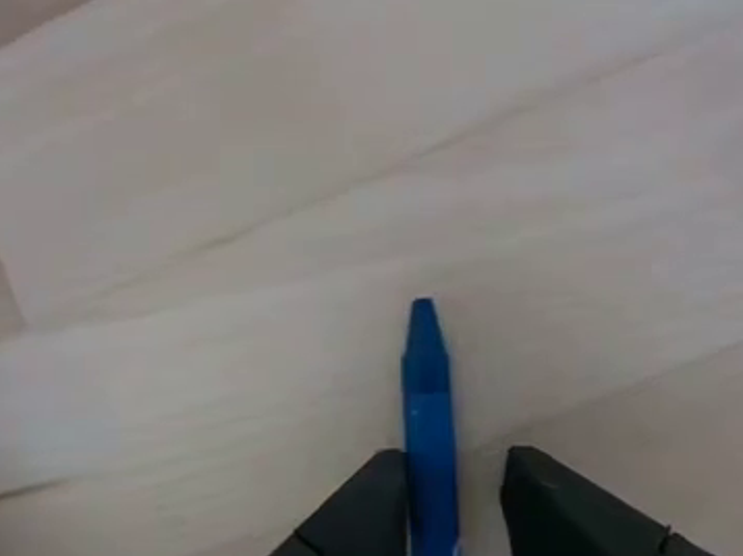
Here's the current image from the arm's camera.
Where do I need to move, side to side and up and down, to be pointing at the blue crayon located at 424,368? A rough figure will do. 0.01 meters to the left and 0.02 meters up.
